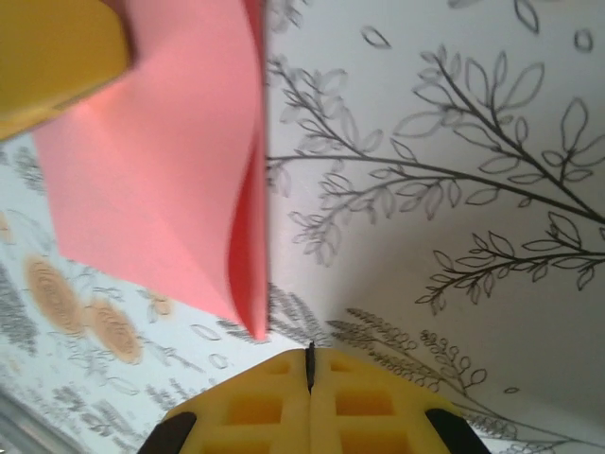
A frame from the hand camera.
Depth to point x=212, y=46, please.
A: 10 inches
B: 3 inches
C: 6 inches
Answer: B
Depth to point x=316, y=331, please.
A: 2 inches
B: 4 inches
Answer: B
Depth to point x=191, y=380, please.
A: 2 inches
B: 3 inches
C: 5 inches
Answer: C
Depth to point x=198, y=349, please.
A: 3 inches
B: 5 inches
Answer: B
